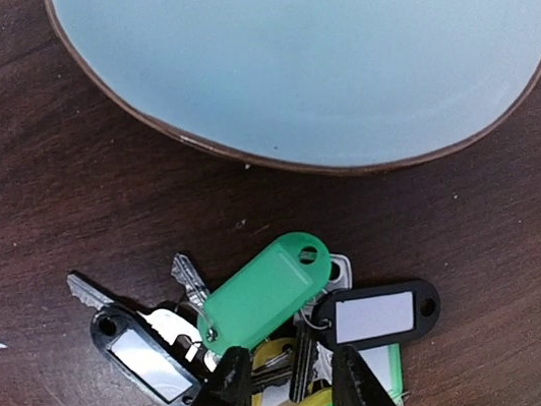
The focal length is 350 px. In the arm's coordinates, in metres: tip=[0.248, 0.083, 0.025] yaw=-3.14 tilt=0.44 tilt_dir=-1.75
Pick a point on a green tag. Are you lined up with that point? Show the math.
Green tag: at (287, 275)
Spot straight below the gripper: (288, 344)
Offset right in the picture ≈ 0.000 m
Offset up in the picture ≈ 0.025 m
Picture right, in the arm's axes = (cos(yaw), sin(yaw)) = (cos(-3.14), sin(-3.14)) = (-1.000, -0.002)
Picture up, in the arm's axes = (-sin(yaw), cos(yaw)) = (0.002, -1.000)
Move = offset right × picture right + offset up × picture up = 0.000 × (-1.000, -0.002) + 0.025 × (0.002, -1.000) = (0.000, -0.025) m
Goal = tip + move = (0.248, 0.083) + (0.000, -0.025) = (0.248, 0.058) m
Distance to move = √(0.000² + (-0.025)²) = 0.025 m
Lined up (within 0.02 m)? 0.025 ≥ 0.02, so no
